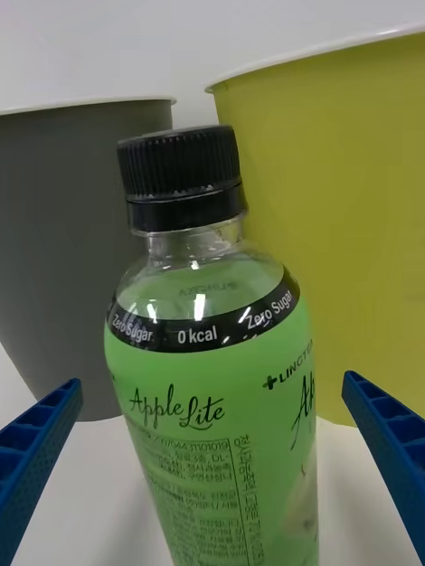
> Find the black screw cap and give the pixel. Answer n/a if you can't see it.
(183, 176)
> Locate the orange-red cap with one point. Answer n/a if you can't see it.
n/a
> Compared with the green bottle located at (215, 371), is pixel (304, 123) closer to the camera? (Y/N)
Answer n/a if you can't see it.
N
